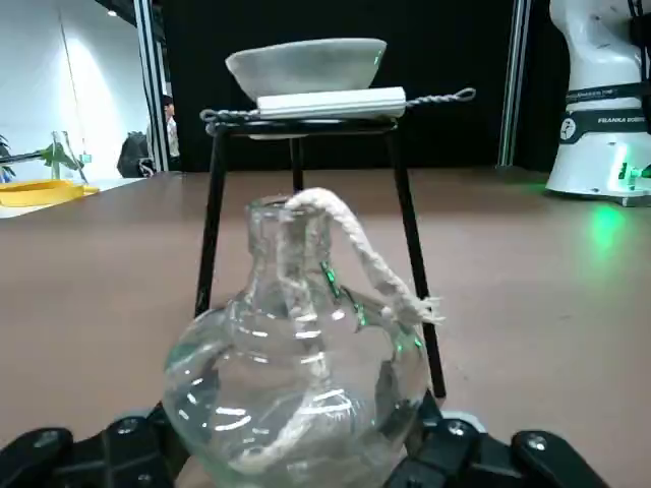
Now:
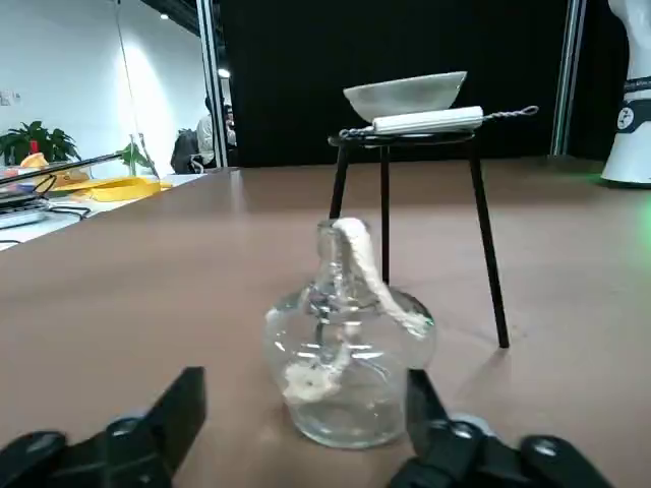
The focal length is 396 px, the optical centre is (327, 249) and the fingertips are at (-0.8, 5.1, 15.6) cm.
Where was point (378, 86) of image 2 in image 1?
[267, 52]
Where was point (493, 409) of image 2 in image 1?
out of view
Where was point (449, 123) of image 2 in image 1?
[361, 107]
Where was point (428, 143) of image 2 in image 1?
[336, 133]
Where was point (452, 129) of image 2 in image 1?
[366, 116]
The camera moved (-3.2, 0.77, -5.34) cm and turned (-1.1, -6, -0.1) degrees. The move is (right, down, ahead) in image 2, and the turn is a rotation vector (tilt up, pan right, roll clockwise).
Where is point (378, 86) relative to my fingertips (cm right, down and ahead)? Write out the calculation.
Match in image 1: (267, 52)
Lens distortion: small
Without the rotation = (267, 52) rotated by (1.1, 6, 0.1) degrees = (309, 44)
Parallax in x = 309 - 378 = -69 px
Pixels from centre = 309 - 327 = -18 px
Depth = (focal length × move right - pixels from centre × move ahead) / parallax = (396 × (-3.2) - (-18) × (-5.34)) / (-69) = (-1267.2 - 96.12) / (-69) = -1363.32 / (-69) = 19.8 cm
Right of the camera = (x - centre x) × depth / focal length = (378 - 327) × 19.8 / 396 = 2.6 cm
Down from the camera = (y - centre y) × depth / focal length = (86 - 249) × 19.8 / 396 = -8.2 cm
Offset = (right, down, depth) - fingertips = (2.6, -8.2, 19.8) - (-0.8, 5.1, 15.6) = (3.4, -13.3, 4.2) cm
Between the fingers? no
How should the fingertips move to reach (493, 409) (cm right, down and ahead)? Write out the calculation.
Match in image 1: out of view, so can't triangulate
Estimated depth ≈ 18.7 cm
Right of the camera = (x - centre x) × depth / focal length = (493 - 327) × 18.7 / 396 = 7.8 cm
Down from the camera = (y - centre y) × depth / focal length = (409 - 249) × 18.7 / 396 = 7.6 cm
Offset = (right, down, depth) - fingertips = (7.8, 7.6, 18.7) - (-0.8, 5.1, 15.6) = (8.6, 2.5, 3.1) cm
Between the fingers? no
